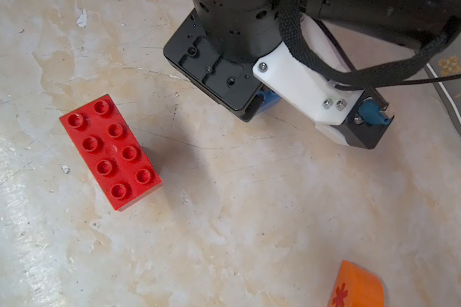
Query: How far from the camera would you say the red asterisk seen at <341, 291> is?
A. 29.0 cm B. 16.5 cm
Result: A
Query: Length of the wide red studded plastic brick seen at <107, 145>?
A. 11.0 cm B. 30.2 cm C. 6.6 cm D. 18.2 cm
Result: C
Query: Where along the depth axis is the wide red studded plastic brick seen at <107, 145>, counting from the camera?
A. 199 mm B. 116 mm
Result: A
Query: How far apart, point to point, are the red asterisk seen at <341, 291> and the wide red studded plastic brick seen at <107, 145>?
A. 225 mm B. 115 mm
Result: A
